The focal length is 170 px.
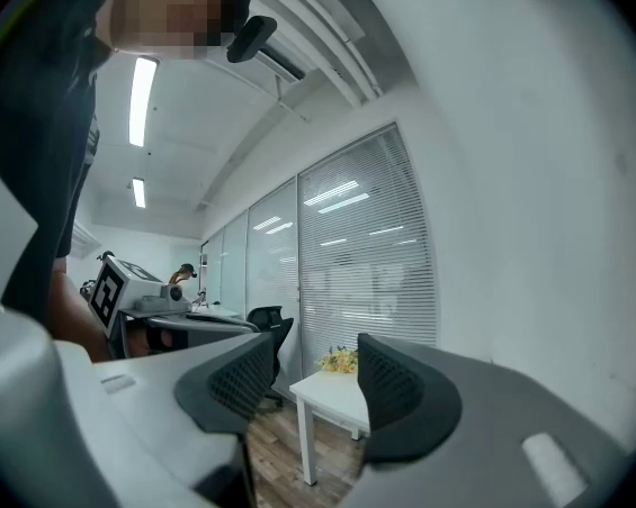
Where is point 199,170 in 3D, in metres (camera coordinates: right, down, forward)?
(-2.425, -1.714, 2.859)

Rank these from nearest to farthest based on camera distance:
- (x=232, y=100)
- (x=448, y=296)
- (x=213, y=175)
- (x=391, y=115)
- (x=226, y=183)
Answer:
(x=448, y=296) < (x=391, y=115) < (x=232, y=100) < (x=213, y=175) < (x=226, y=183)

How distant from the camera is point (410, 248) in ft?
3.427

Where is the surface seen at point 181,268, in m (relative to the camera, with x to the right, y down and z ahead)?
(-2.096, 0.228, 2.213)

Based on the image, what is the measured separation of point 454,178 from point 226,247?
3.408m

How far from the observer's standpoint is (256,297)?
84.41 inches

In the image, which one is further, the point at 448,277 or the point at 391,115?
the point at 391,115

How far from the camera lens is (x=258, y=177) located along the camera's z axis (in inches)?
95.71

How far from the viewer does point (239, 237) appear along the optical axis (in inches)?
105.29

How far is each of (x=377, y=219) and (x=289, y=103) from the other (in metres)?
2.150

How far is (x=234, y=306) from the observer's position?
2.572m

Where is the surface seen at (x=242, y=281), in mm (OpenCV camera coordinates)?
(-1139, 422, 2440)

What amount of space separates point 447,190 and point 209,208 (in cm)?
507.8

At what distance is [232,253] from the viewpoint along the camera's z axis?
9.229ft

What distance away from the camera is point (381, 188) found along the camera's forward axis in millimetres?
1202

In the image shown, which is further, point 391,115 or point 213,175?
point 213,175

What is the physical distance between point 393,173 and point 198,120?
2.794m

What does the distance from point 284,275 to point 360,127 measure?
5.459 ft

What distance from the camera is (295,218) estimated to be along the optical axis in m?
1.762

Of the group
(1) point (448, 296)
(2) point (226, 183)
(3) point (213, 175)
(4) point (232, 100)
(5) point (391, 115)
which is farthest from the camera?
(2) point (226, 183)

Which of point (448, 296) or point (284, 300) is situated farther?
point (284, 300)

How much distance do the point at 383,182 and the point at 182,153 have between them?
11.184ft

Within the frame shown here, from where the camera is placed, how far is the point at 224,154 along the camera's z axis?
253.1 cm
